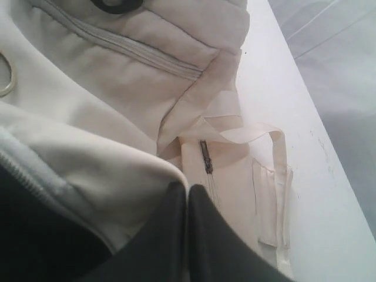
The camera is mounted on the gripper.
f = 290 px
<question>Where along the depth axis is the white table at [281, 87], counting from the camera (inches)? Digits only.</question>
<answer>19</answer>
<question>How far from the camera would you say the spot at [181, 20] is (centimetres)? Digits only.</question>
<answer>25</answer>
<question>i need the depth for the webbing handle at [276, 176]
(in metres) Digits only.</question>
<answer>0.42</answer>
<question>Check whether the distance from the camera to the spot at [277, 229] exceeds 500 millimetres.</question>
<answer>nope</answer>
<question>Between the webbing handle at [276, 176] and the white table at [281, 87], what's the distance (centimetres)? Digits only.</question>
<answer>16</answer>
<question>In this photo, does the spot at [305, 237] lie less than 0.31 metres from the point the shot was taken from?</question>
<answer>nope</answer>
